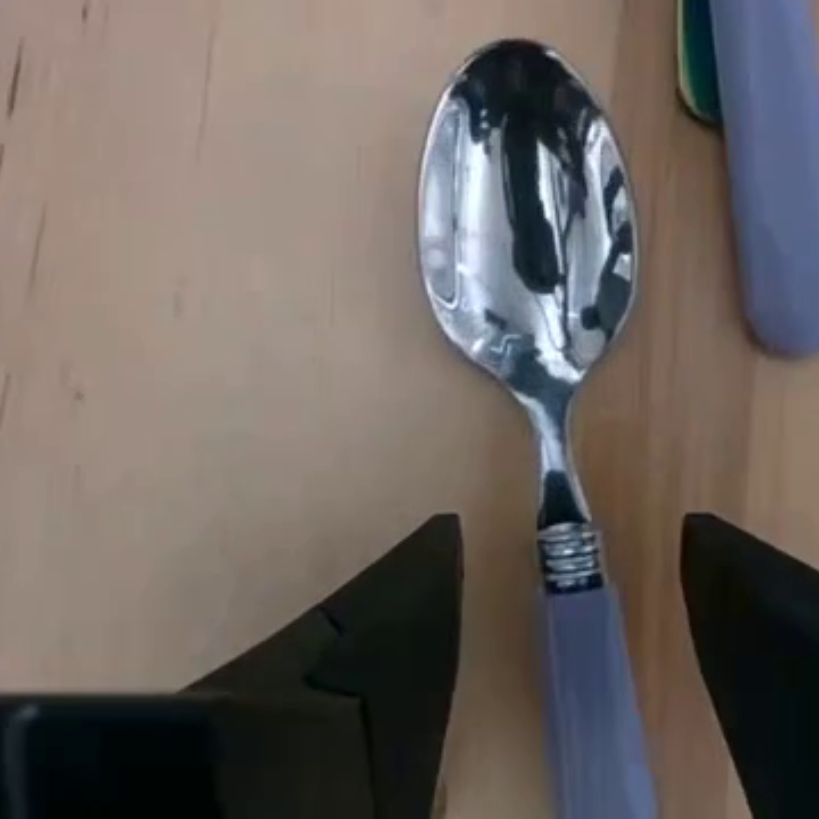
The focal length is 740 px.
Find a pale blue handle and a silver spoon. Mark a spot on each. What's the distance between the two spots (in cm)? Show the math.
Pale blue handle: pixel (592, 713), depth ≈ 11.2 cm
Silver spoon: pixel (526, 217), depth ≈ 10.6 cm
Gap in the image plane ≈ 7.5 cm
Depth gap = 11.2 - 10.6 = 0.6 cm
Distance = sqrt(gap in the image plane^2 + depth gap^2) = sqrt(7.5^2 + 0.6^2) = 7.5 cm
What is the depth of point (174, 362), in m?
0.120
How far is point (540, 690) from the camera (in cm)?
11.7
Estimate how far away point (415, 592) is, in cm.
7.6
